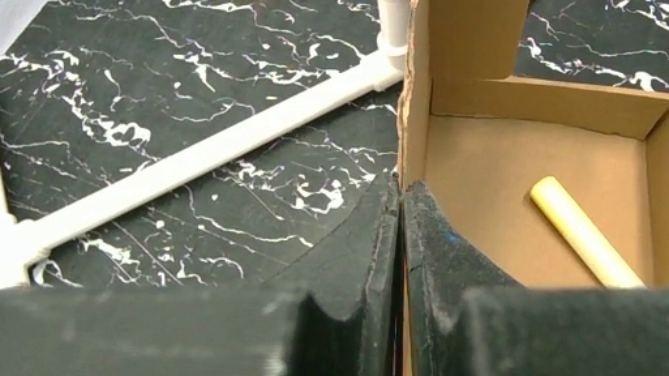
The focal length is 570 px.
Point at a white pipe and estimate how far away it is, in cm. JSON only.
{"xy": [376, 75], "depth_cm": 49.2}
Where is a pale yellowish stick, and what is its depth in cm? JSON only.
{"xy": [605, 264], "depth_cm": 39.6}
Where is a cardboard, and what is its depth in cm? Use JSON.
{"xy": [498, 128], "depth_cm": 45.7}
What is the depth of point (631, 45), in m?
0.520
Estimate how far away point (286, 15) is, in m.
0.563
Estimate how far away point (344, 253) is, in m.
0.091
